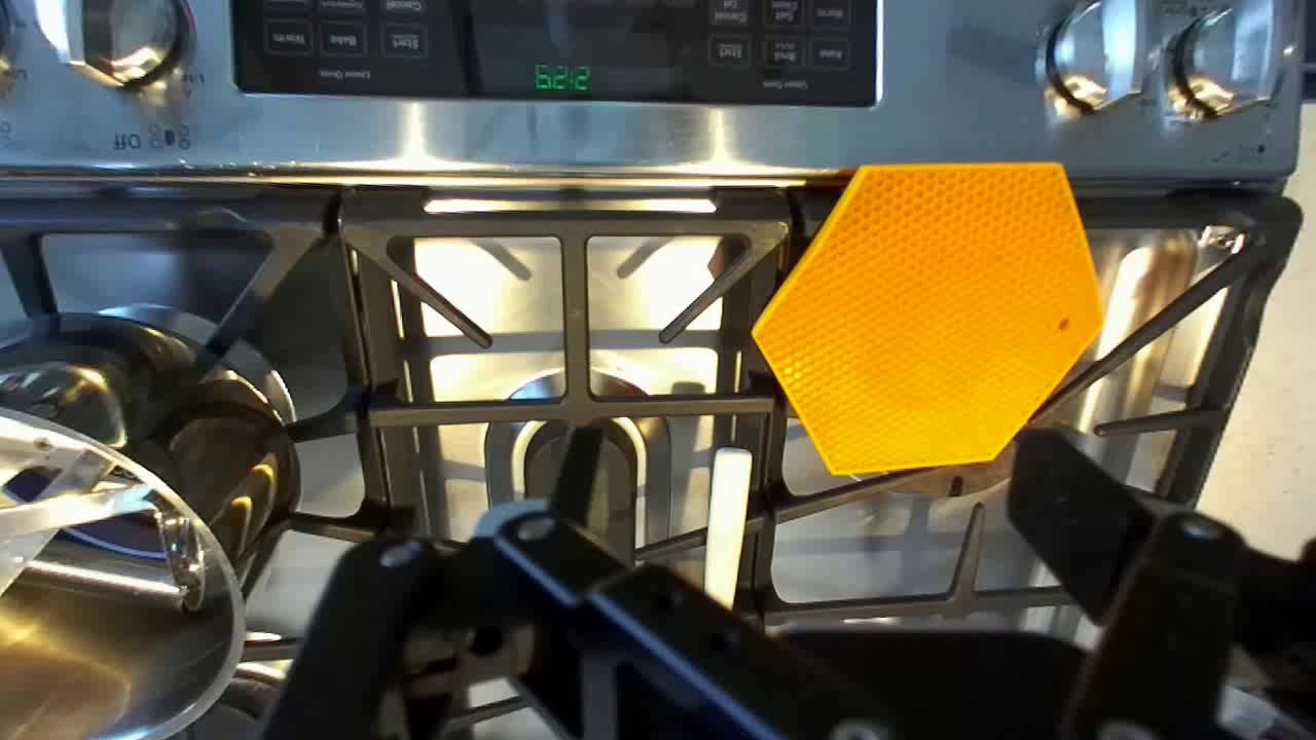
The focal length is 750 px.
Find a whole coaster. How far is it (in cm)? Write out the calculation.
Position in the image: (936, 318)
Edge pixels: (751, 331), (1101, 298)
Size in pixels = √((1101 - 751)² + (331 - 298)²) = 352 px
Actual size ≈ 18.3 cm
Depth = focal length · actual size / size in pixels = 750 · 18.3 / 352 = 39.0 cm
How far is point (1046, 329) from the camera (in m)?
0.393
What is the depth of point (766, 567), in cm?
47.1
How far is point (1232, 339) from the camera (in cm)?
43.4
